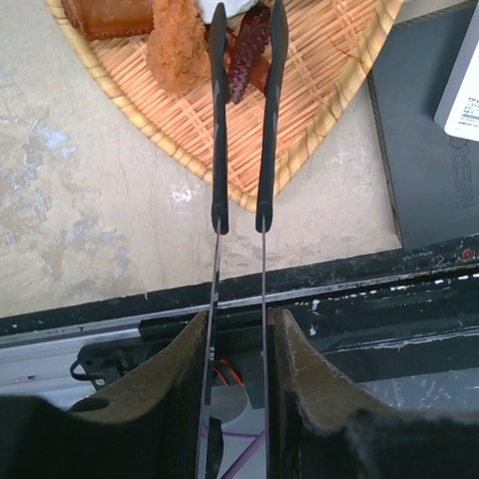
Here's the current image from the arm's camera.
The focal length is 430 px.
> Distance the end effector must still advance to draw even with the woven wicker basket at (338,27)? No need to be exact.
0.19 metres more.
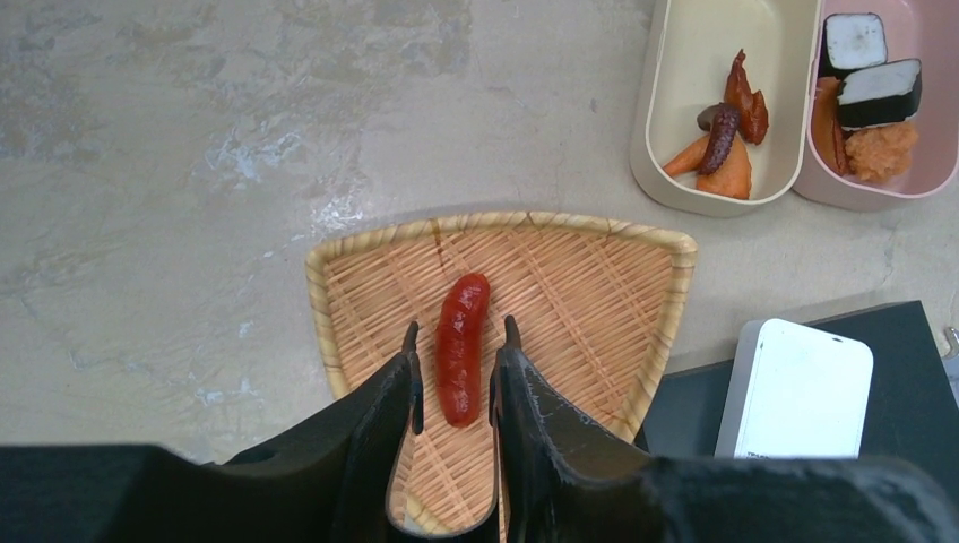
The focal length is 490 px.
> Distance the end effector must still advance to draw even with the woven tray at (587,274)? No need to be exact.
0.12 metres more.
